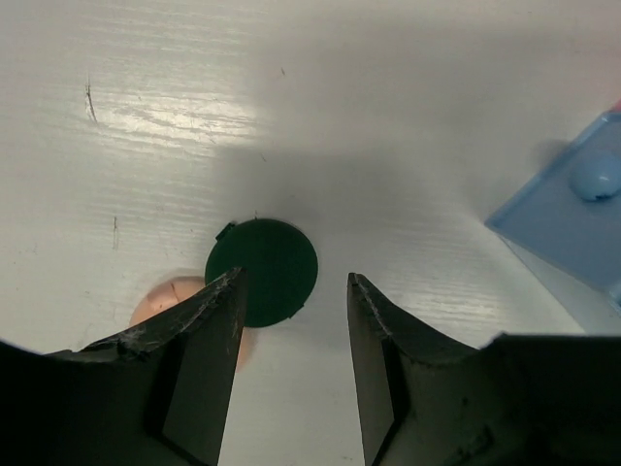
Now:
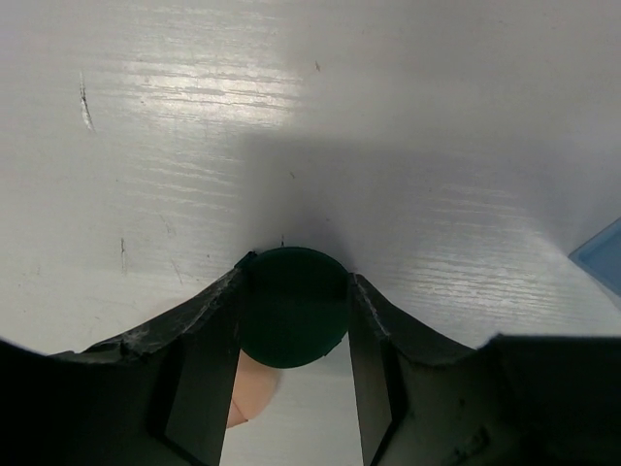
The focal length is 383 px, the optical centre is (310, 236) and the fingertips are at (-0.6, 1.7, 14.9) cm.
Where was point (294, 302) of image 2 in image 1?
[266, 265]
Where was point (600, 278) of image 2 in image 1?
[508, 240]
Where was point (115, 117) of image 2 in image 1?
[115, 111]
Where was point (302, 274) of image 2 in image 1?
[272, 240]
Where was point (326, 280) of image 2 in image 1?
[293, 245]
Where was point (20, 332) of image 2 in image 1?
[12, 309]
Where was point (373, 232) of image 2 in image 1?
[330, 205]
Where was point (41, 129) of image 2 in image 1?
[48, 119]
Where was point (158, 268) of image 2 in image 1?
[147, 242]
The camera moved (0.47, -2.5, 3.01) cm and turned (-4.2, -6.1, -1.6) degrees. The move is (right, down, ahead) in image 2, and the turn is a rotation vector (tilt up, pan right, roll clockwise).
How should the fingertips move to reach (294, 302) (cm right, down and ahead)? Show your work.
Match in image 1: (266, 265)
Lens distortion: small
Without the rotation = (266, 265) rotated by (4.2, 6.1, 1.6) degrees = (307, 236)
Shift in y = 236 - 302 = -66 px
Pixels from centre = 236 - 236 = 0 px
Depth = (focal length · move down - pixels from centre · move ahead) / shift = (383 · (-2.5) - 0 · 3.01) / (-66) = (-957.5 - 0) / (-66) = -957.5 / (-66) = 14.5 cm
Right of the camera = (x - centre x) · depth / focal length = (294 - 310) · 14.5 / 383 = -0.6 cm
Down from the camera = (y - centre y) · depth / focal length = (302 - 236) · 14.5 / 383 = 2.5 cm
From the fingertips = (right, down, depth) - fingertips = (-0.6, 2.5, 14.5) - (-0.6, 1.7, 14.9) = (0.0, 0.8, -0.4) cm
Between the fingers? yes
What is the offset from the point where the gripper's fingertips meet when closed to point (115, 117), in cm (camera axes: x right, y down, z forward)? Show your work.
Match in image 1: (115, 111)
Lens distortion: small
Without the rotation = (115, 111) rotated by (4.2, 6.1, 1.6) degrees = (163, 81)
Shift in x = 163 - 115 = 48 px
Pixels from centre = 163 - 310 = -147 px
Depth = (focal length · move right - pixels from centre · move ahead) / shift = (383 · 0.47 - (-147) · 3.01) / 48 = (180.01 - (-442.47)) / 48 = 622.48 / 48 = 13.0 cm
Right of the camera = (x - centre x) · depth / focal length = (115 - 310) · 13.0 / 383 = -6.6 cm
Down from the camera = (y - centre y) · depth / focal length = (117 - 236) · 13.0 / 383 = -4.0 cm
From the fingertips = (right, down, depth) - fingertips = (-6.6, -4.0, 13.0) - (-0.6, 1.7, 14.9) = (-6.0, -5.7, -1.9) cm
Between the fingers? no
